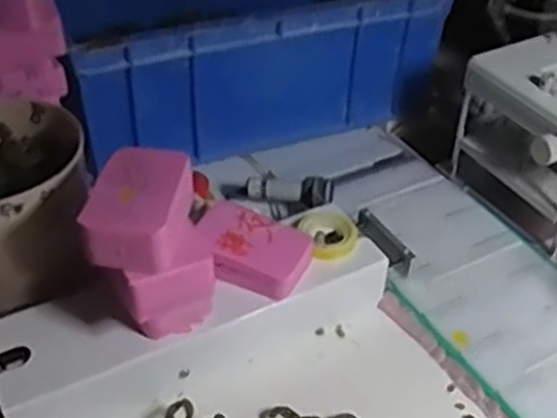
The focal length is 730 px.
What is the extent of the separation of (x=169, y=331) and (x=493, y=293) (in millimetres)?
229

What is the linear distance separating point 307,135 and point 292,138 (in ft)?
0.050

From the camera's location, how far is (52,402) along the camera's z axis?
1.348 feet

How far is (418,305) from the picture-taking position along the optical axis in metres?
0.506

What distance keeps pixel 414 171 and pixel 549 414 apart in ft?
0.860

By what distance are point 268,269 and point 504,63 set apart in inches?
9.80

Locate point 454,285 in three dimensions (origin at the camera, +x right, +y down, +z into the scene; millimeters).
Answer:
(126, 55, 518)

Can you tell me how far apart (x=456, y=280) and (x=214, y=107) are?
23.8 centimetres

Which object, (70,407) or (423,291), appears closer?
(70,407)

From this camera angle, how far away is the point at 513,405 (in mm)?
437

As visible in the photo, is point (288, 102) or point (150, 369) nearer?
point (150, 369)

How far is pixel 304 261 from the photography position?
0.465m

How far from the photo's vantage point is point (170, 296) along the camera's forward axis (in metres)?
0.404

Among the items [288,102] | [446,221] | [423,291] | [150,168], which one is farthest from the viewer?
[288,102]

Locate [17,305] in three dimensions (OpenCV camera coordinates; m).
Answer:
(-0.165, 0.062, 0.467)

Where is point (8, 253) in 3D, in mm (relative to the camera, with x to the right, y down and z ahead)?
(-161, 27, 444)

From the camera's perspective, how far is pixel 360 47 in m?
0.629

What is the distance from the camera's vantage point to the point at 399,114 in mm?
695

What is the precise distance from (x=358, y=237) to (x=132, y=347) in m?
0.169

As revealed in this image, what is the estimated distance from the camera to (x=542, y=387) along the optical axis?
446 mm

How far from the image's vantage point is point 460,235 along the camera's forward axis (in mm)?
558

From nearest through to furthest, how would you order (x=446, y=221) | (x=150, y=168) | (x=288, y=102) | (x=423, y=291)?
(x=150, y=168) → (x=423, y=291) → (x=446, y=221) → (x=288, y=102)
